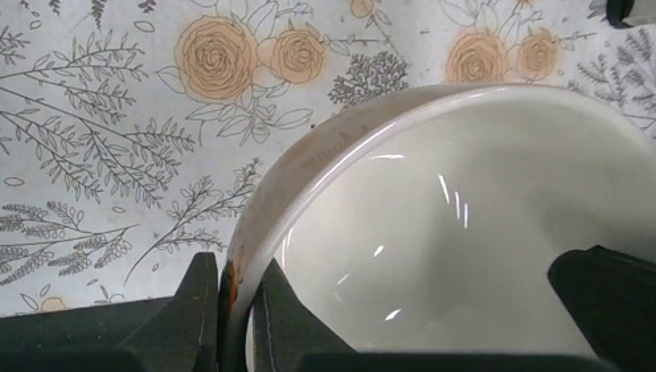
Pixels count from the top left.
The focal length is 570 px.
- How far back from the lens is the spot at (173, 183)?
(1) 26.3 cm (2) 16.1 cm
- 1
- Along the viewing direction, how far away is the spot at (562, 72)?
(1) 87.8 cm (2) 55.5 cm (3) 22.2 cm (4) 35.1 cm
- 4
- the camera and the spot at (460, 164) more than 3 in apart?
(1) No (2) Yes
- 2
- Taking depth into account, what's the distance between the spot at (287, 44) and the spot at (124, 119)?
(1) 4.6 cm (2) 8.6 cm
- 2
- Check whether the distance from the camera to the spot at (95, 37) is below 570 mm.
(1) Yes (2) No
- 1
